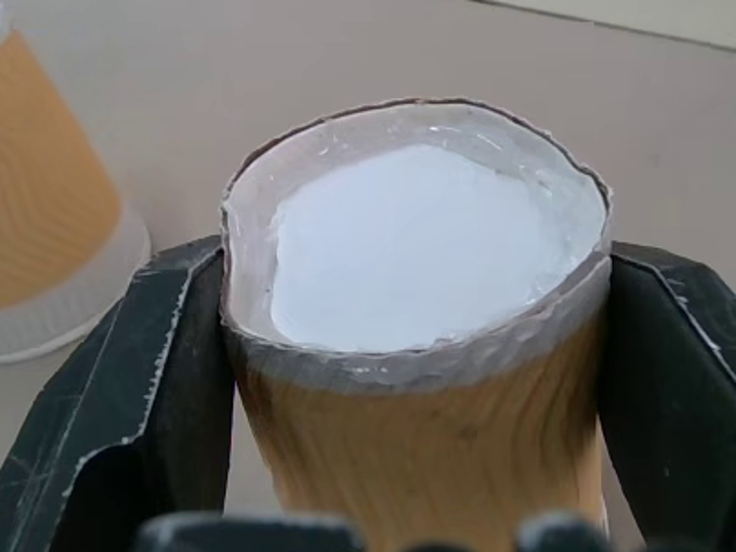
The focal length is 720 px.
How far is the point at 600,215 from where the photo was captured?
3.49 inches

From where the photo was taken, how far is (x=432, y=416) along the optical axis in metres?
0.078

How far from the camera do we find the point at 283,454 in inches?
3.66

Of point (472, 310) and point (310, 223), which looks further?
point (310, 223)

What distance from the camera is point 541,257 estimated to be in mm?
84

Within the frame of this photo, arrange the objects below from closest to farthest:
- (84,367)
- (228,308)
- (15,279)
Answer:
(84,367) → (228,308) → (15,279)

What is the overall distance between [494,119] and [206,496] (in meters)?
0.066

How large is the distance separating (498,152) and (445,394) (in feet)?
0.143

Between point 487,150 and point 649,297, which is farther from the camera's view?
point 487,150

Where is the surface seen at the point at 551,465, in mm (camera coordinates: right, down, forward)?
(22, 22, 87)

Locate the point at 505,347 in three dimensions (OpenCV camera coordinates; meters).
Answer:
(0.014, 0.007, 0.075)

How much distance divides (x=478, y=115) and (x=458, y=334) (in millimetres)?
45

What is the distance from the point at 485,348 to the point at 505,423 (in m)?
0.010

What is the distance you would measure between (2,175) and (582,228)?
15.6cm

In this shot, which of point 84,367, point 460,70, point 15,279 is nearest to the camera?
point 84,367

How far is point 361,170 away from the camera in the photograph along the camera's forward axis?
108 millimetres

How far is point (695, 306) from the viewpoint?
0.241 feet

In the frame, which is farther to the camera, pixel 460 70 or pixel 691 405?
pixel 460 70

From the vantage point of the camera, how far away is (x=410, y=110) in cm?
11.1

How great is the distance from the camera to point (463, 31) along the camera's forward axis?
30.5 cm

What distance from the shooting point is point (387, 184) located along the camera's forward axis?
105mm

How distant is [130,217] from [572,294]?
7.18 inches

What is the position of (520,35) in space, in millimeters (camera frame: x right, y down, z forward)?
(64, -101, 296)
